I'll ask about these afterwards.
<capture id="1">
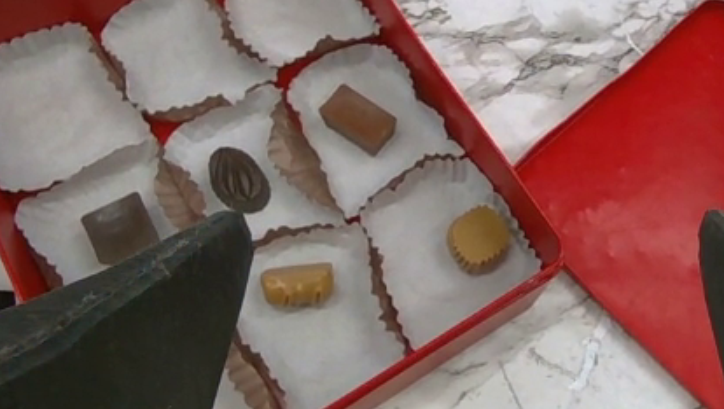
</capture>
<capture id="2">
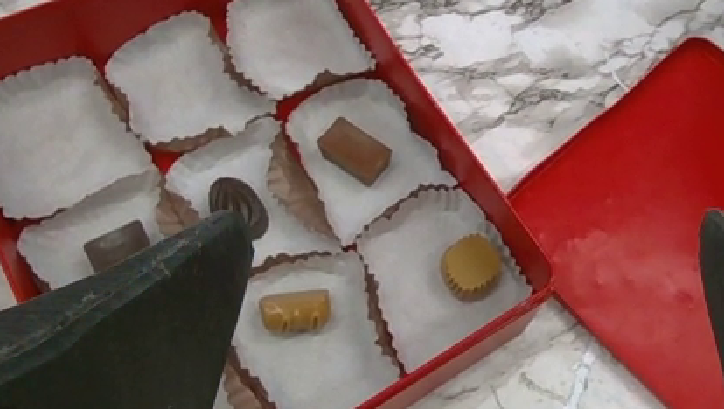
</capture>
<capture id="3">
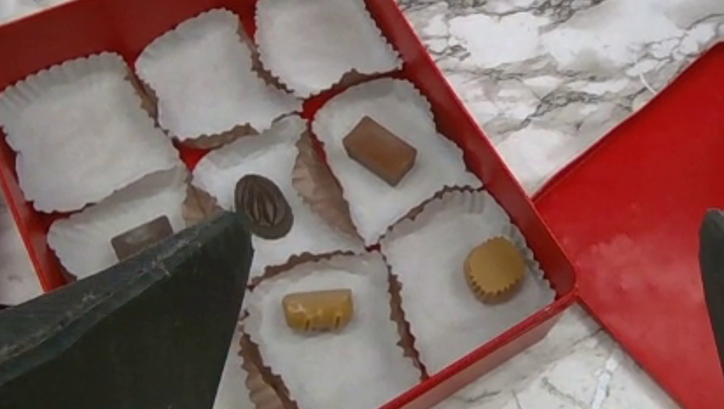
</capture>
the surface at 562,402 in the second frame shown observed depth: 0.37m
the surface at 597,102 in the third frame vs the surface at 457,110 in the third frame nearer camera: The surface at 457,110 in the third frame
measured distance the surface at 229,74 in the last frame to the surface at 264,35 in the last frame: 0.03m
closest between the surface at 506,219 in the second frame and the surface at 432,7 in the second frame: The surface at 506,219 in the second frame
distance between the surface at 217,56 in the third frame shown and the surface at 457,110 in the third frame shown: 0.14m
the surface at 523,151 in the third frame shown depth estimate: 0.42m
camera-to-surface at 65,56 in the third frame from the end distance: 0.41m
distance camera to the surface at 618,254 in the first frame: 0.38m
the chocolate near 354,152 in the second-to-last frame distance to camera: 0.41m
